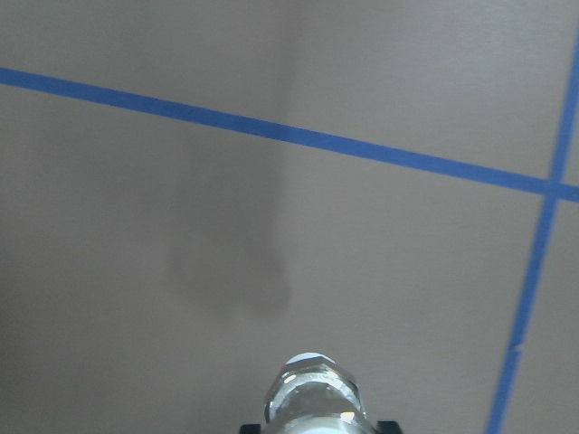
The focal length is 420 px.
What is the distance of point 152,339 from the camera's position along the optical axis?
10.55 inches

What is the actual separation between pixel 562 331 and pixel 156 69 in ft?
1.013

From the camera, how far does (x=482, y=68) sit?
26.5 cm

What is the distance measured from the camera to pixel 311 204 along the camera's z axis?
0.267 m

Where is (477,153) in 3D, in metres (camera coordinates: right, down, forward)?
(0.119, -0.042, 0.267)

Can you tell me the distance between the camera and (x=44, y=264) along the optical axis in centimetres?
26.6

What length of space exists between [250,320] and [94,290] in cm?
10.1

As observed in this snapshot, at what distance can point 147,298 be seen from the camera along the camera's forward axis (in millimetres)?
267

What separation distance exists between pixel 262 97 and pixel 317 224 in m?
0.087

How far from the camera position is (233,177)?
0.871 ft

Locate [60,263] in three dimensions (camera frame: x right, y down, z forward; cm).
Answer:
(-14.5, 2.8, 26.6)

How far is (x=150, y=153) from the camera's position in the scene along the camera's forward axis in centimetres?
26.4

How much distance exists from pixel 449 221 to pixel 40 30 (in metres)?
0.284

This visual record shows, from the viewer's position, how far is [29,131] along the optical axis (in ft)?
0.863

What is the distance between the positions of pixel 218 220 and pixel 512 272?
191 millimetres

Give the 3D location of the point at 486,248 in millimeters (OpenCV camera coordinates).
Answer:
(126, 19, 269)

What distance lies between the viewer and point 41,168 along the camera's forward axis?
264 mm

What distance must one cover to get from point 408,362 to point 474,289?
0.063m
